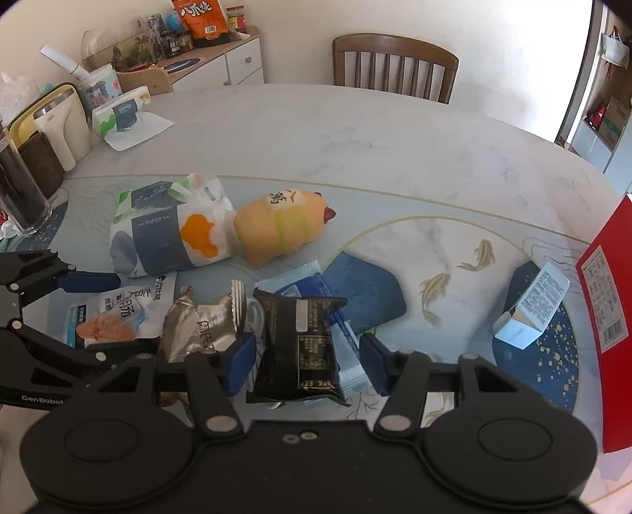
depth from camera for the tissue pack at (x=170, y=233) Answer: 8.3 inches.
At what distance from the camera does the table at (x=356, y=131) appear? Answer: 14.4 inches.
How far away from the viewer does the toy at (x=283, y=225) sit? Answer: 8.3 inches.
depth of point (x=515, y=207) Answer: 10.9 inches.
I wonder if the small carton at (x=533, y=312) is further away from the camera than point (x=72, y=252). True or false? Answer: False.
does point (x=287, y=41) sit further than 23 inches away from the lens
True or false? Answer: True.
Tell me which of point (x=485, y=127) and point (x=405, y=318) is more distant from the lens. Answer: Point (x=485, y=127).
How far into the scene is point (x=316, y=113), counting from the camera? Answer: 15.8 inches.
